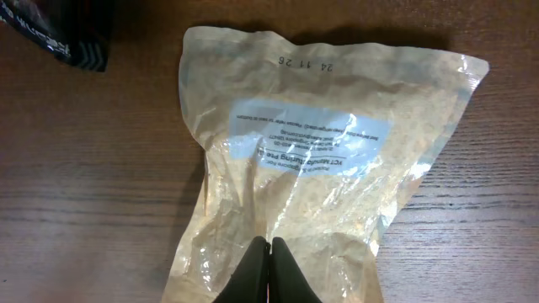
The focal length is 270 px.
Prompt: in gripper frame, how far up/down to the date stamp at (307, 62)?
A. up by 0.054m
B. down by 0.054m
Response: A

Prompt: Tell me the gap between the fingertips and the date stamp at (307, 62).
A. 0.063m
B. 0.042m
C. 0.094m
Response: C

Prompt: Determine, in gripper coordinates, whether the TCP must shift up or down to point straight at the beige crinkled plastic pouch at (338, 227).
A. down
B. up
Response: A

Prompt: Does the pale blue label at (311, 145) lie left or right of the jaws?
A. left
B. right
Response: B

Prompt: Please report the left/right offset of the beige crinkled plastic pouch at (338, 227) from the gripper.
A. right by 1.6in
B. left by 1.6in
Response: A

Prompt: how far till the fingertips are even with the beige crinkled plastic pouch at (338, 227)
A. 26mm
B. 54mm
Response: B

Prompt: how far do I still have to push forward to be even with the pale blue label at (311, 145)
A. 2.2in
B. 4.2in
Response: A

